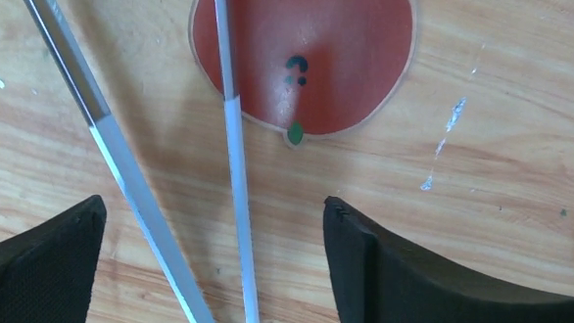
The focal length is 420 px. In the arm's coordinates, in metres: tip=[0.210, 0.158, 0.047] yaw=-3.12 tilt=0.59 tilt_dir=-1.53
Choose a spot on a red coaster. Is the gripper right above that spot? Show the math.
Red coaster: at (320, 2)
Going straight down, the gripper lands at: (220, 173)
Offset right in the image ≈ 0.040 m
Offset up in the image ≈ 0.071 m
Image right, in the arm's axes = (cos(yaw), sin(yaw)) = (cos(-3.12), sin(-3.12)) = (-1.000, -0.022)
Image up, in the arm's axes = (-sin(yaw), cos(yaw)) = (0.022, -1.000)
Move = offset right * image right + offset up * image up = 0.040 * (-1.000, -0.022) + 0.071 * (0.022, -1.000) = (-0.038, -0.072) m
New position = tip + move = (0.210, 0.158) + (-0.038, -0.072) = (0.172, 0.086) m
Length of the move = sqrt((-0.038)^2 + (-0.072)^2) = 0.081 m
Lined up (within 0.02 m)? 0.081 >= 0.02, so no
